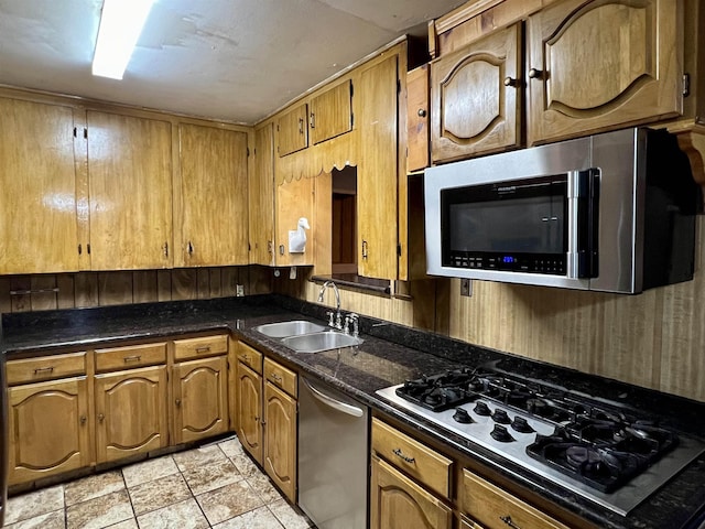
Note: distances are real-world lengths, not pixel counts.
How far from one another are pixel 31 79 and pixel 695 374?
11.0ft

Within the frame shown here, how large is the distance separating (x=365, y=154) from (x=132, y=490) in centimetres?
230

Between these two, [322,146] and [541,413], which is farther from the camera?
[322,146]

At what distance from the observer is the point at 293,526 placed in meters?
2.19

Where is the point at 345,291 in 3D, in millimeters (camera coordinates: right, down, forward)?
(-48, 180, 2891)

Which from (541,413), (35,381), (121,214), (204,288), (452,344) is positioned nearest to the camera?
(541,413)

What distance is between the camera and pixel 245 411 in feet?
9.24

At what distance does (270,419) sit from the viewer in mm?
2457

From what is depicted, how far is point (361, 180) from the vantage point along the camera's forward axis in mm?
2180

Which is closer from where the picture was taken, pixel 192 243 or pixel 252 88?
pixel 252 88

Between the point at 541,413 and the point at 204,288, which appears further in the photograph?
the point at 204,288

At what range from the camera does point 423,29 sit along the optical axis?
1854 mm

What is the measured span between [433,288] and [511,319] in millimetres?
452

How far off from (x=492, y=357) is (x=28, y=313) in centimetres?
290

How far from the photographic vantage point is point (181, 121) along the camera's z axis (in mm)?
3115

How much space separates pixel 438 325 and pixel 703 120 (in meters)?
1.36

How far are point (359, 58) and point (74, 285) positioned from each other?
243cm

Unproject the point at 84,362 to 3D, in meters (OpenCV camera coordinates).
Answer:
(-1.59, 0.58, 2.56)

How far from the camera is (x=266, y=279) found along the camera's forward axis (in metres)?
3.83

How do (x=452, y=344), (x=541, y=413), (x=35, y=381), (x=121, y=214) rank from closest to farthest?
(x=541, y=413) → (x=452, y=344) → (x=35, y=381) → (x=121, y=214)

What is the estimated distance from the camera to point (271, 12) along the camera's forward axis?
1.69m

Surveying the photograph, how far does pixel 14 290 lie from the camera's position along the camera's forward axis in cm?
281

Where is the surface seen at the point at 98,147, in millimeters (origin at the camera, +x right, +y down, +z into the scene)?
(-1663, -769, 2840)
